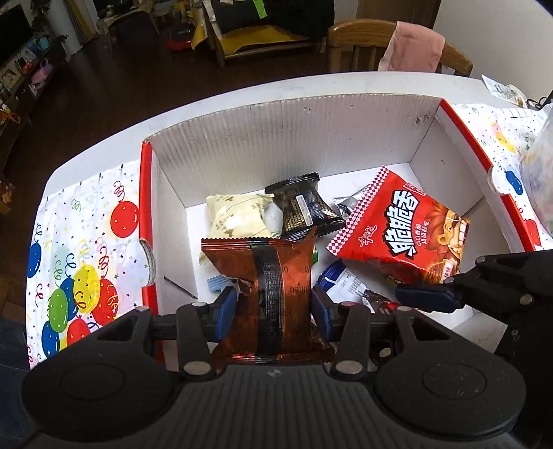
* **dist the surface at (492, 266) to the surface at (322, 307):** 0.109 m
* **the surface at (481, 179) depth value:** 0.171 m
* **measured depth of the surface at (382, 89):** 0.355 m
